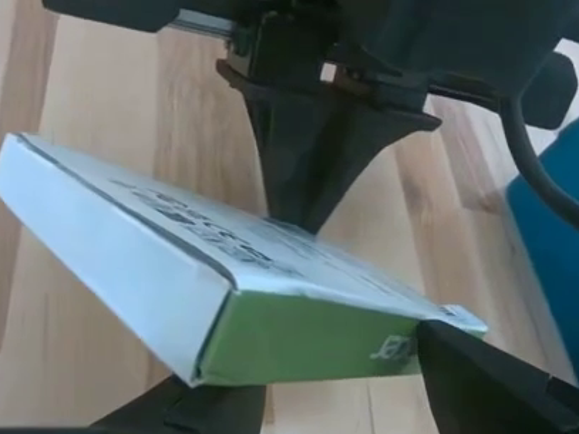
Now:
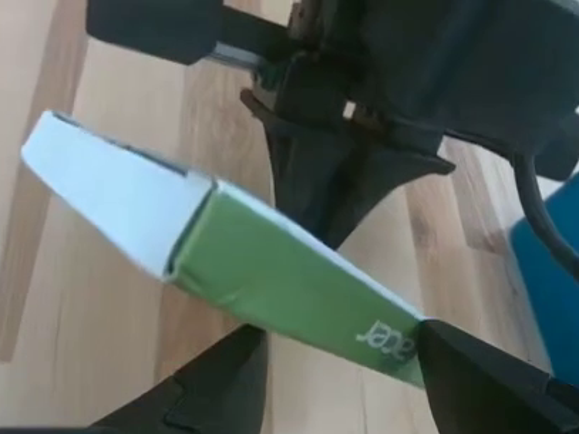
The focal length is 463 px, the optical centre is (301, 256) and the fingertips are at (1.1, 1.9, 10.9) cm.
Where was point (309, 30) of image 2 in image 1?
out of view
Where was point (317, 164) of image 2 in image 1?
[299, 131]
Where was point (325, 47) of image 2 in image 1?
[297, 5]
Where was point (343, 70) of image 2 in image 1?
[317, 29]
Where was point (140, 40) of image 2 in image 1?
[99, 10]
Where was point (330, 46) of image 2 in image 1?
[302, 3]
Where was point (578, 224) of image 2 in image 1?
[576, 177]
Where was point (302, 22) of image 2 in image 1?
out of view
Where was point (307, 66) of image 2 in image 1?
[280, 26]
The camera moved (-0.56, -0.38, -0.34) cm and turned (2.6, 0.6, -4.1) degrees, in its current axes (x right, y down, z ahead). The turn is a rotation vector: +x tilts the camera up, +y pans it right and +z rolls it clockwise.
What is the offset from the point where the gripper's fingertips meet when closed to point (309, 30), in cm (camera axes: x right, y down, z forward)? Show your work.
In image 1: out of view, so can't triangulate
Depth by eye ≈ 13.9 cm
Right of the camera = (x − centre x) × depth ÷ focal length = (309 − 301) × 13.9 ÷ 463 = 0.2 cm
Down from the camera = (y − centre y) × depth ÷ focal length = (30 − 256) × 13.9 ÷ 463 = -6.8 cm
From the fingertips = (right, down, depth) − fingertips = (0.2, -6.8, 13.9) − (1.1, 1.9, 10.9) = (-0.9, -8.7, 3.0) cm
Between the fingers? no
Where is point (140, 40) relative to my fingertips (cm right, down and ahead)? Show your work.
In image 1: (99, 10)
Lens distortion: small
Corrected for the turn = (99, 10) rotated by (-2.6, -0.6, 4.1) degrees = (115, 22)
Disparity in x = 115 − 140 = -25 px
Pixels from centre = 115 − 301 = -186 px
Depth = (focal length × move right − pixels from centre × move ahead) ÷ disparity = (463 × (-0.56) − (-186) × (-0.34)) ÷ (-25) = (-259.28 − 63.24) ÷ (-25) = -322.52 ÷ (-25) = 12.9 cm
Right of the camera = (x − centre x) × depth ÷ focal length = (140 − 301) × 12.9 ÷ 463 = -4.5 cm
Down from the camera = (y − centre y) × depth ÷ focal length = (40 − 256) × 12.9 ÷ 463 = -6.0 cm
From the fingertips = (right, down, depth) − fingertips = (-4.5, -6.0, 12.9) − (1.1, 1.9, 10.9) = (-5.6, -7.9, 2.0) cm
Between the fingers? no
